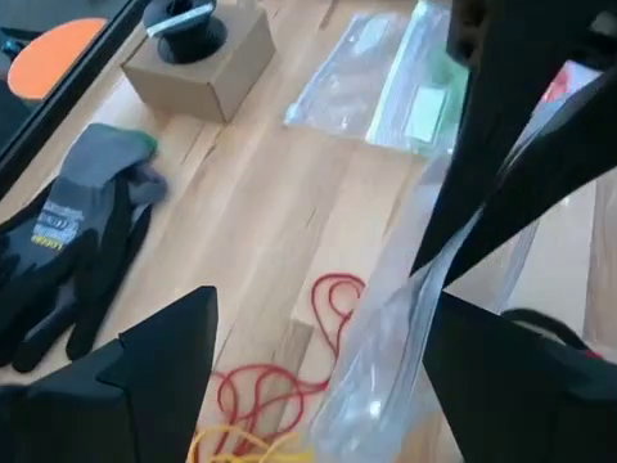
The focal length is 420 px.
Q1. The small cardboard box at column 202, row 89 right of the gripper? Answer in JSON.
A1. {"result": false}

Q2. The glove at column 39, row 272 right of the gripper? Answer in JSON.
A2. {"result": false}

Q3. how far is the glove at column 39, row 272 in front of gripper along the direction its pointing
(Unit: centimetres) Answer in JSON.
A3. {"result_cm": 20.3}

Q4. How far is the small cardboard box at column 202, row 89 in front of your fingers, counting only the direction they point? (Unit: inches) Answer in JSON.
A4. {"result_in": 11.5}

